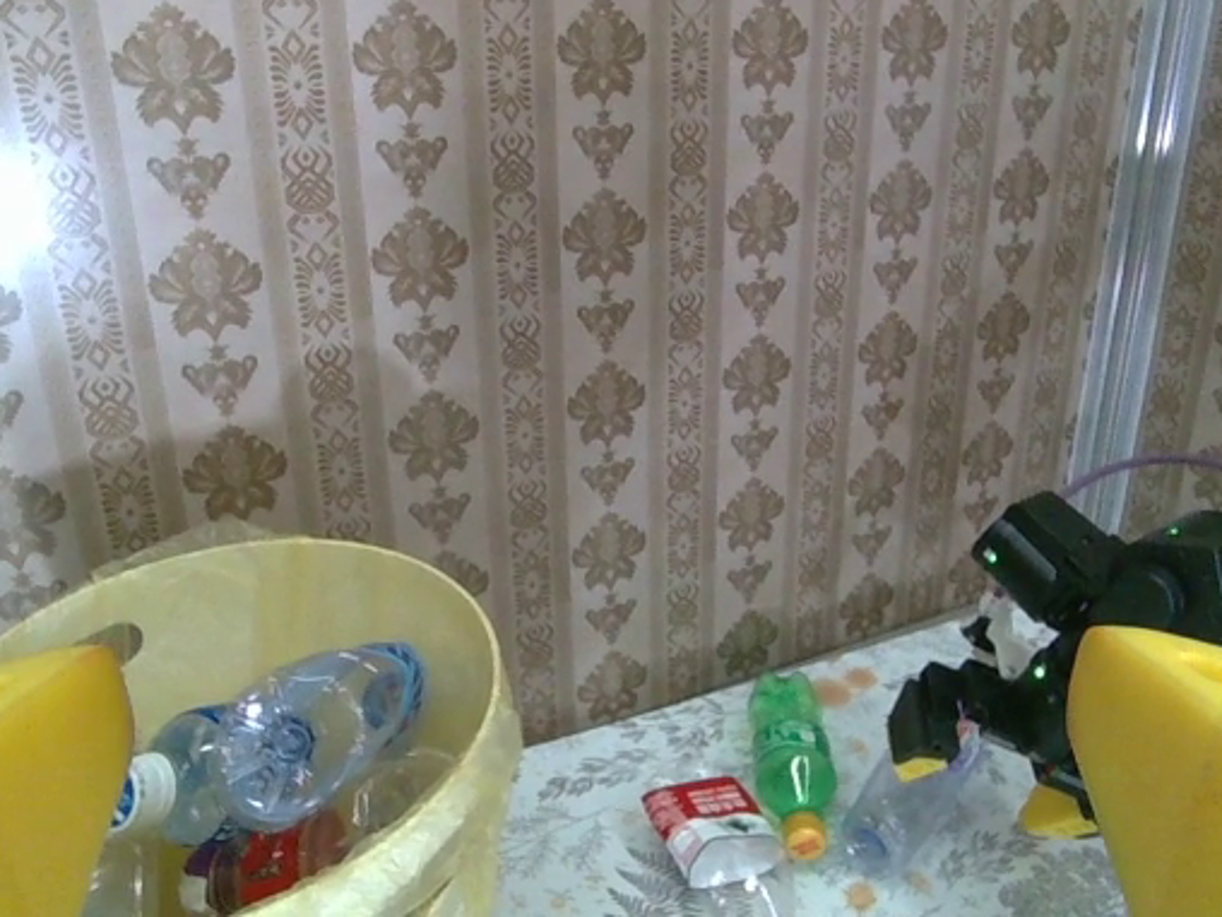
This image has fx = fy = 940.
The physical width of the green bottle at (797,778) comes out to 6 centimeters.
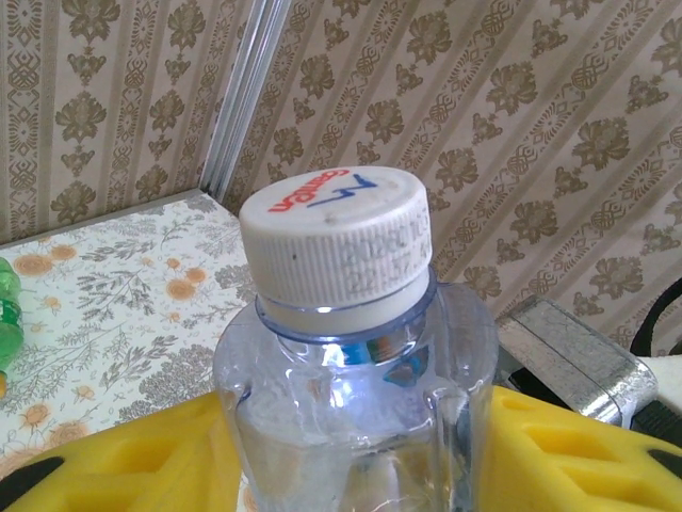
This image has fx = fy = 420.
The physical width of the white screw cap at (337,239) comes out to 3 centimeters.
